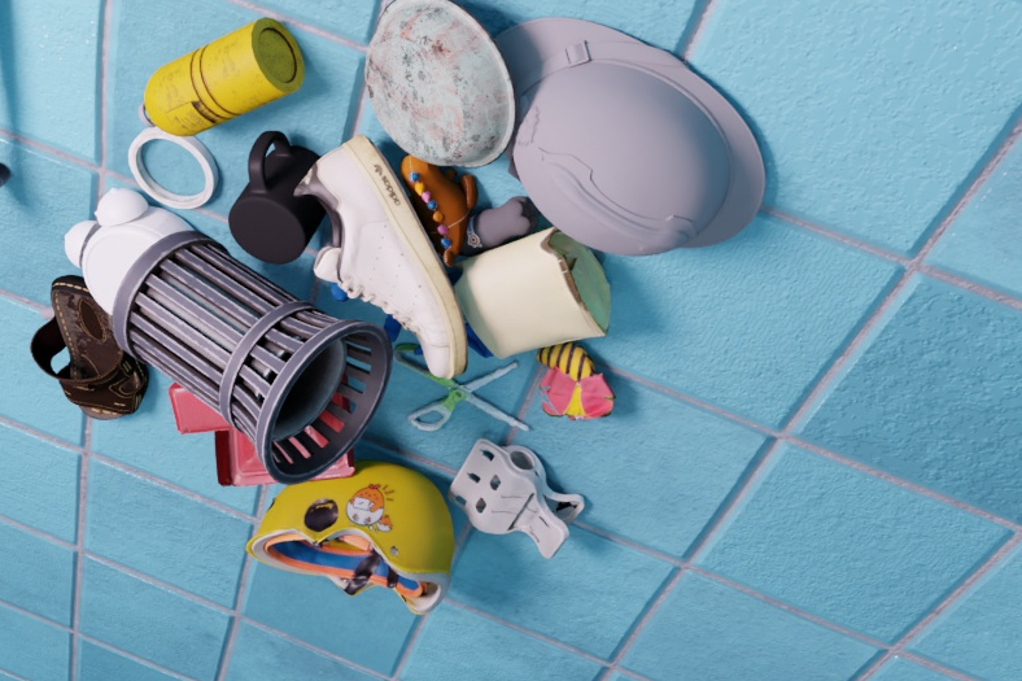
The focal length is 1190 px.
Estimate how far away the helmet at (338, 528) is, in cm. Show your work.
Opposite edges: (260, 521), (449, 585)
True size across the line of sight ≈ 23.1 cm
Apparent size = √((449 - 260)² + (585 - 521)²) = 200 px
Distance = focal length × true size / apparent size = 1190 × 23.1 / 200 = 137.4 cm
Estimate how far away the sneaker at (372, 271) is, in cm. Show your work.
Opposite edges: (330, 150), (452, 378)
True size across the line of sight ≈ 23.6 cm
Apparent size = √((452 - 330)² + (378 - 150)²) = 259 px
Distance = focal length × true size / apparent size = 1190 × 23.6 / 259 = 108.4 cm
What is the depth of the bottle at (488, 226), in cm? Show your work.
Opposite edges: (437, 246), (537, 210)
True size across the line of sight ≈ 10.0 cm
Apparent size = √((537 - 437)² + (246 - 210)²) = 106 px
Distance = focal length × true size / apparent size = 1190 × 10.0 / 106 = 112.3 cm
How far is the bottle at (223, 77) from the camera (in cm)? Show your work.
Opposite edges: (144, 114), (298, 46)
True size across the line of sight ≈ 15.2 cm
Apparent size = √((298 - 144)² + (114 - 46)²) = 168 px
Distance = focal length × true size / apparent size = 1190 × 15.2 / 168 = 107.7 cm
